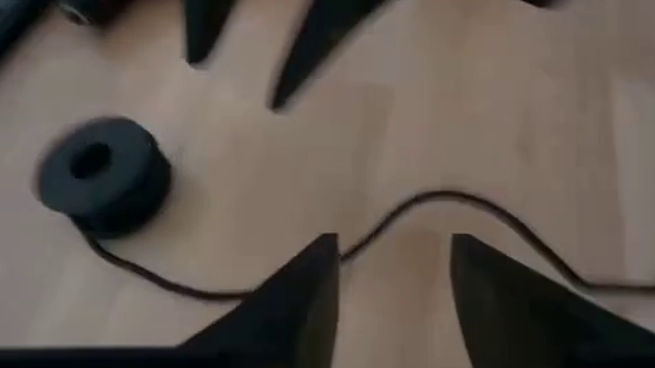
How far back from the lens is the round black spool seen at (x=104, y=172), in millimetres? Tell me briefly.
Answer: In camera coordinates, the round black spool seen at (x=104, y=172) has a depth of 253 mm.
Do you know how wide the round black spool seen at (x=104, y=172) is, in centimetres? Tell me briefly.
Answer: The round black spool seen at (x=104, y=172) measures 7.3 cm across.
